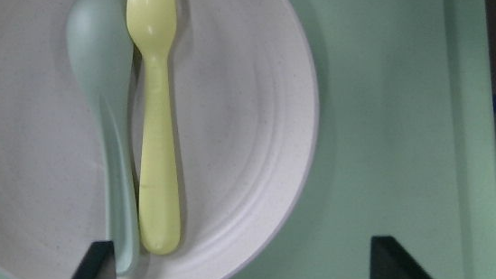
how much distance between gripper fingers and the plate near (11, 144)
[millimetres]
142 mm
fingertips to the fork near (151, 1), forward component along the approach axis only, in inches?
2.5 in
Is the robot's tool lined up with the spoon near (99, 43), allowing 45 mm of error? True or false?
False
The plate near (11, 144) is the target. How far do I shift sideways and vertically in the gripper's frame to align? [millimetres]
Left: 120 mm / up: 24 mm
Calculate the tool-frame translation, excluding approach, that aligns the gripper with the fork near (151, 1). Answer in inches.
Left: 1.6 in / up: 4.0 in
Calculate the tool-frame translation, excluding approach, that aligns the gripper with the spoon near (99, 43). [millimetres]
Left: 68 mm / up: 79 mm
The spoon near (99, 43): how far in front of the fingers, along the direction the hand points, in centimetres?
6.1 cm
